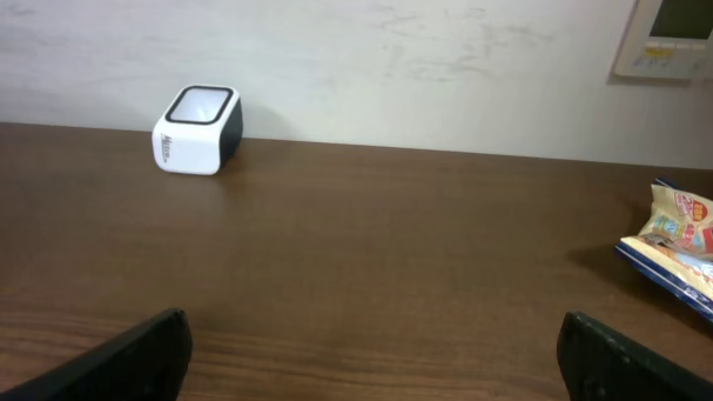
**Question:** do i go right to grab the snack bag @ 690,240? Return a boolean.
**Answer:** True

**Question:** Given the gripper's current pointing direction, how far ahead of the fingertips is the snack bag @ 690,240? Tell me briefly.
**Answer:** I'd say 26.8 cm.

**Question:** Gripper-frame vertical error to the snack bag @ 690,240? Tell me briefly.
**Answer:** Move the gripper 14.1 cm down.

